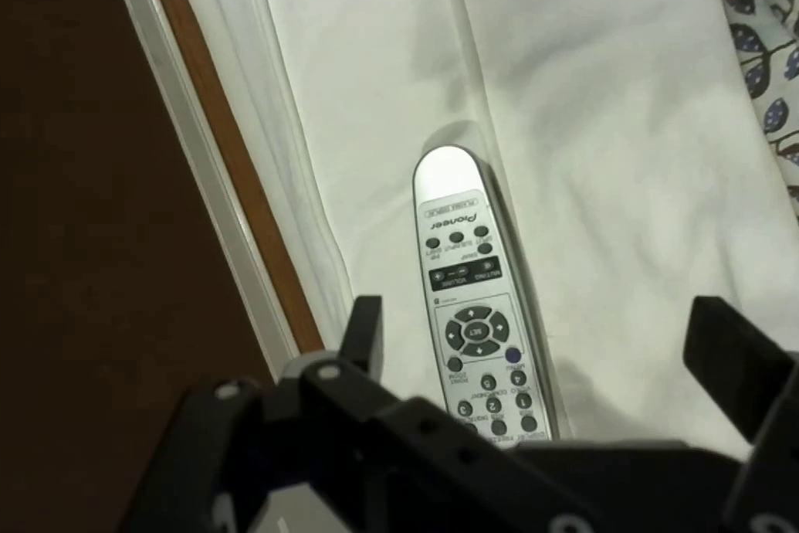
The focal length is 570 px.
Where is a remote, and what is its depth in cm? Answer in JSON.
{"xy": [491, 358], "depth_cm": 26.1}
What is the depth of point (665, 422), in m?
0.275
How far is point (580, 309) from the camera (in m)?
0.276
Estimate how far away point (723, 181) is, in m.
0.278
